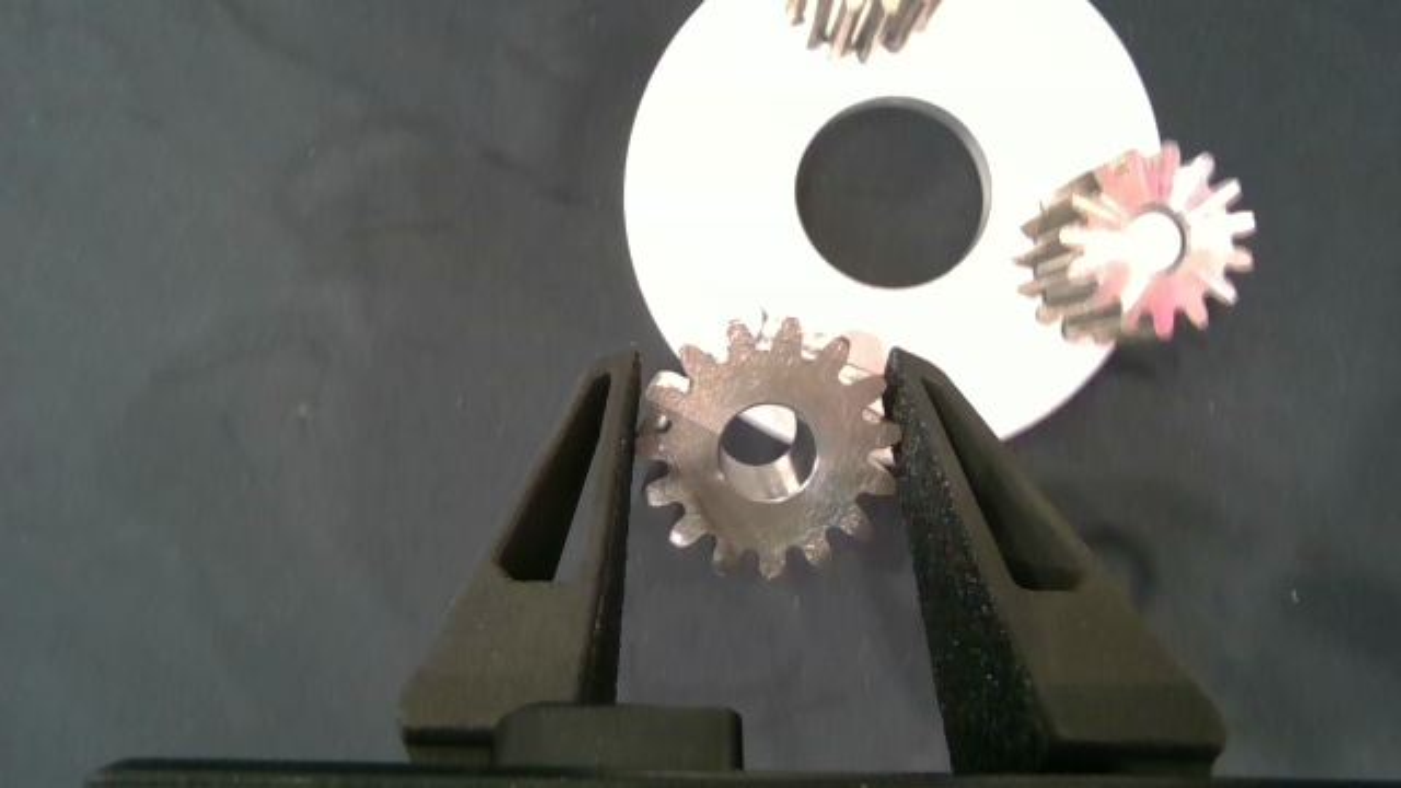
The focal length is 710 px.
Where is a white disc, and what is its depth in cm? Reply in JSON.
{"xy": [1014, 66], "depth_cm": 17.5}
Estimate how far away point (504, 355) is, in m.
0.188
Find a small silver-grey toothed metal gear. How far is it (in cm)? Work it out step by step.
Pixel: (771, 506)
Opposite edges: (738, 323), (794, 546)
Apparent span = sqrt((794 - 738)**2 + (546 - 323)**2) = 230 px
Physical span ~ 3.6 cm
Depth = focal length * physical span / apparent span = 710 * 3.6 / 230 = 11.1 cm
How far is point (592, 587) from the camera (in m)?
0.075
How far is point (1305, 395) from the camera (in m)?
0.188
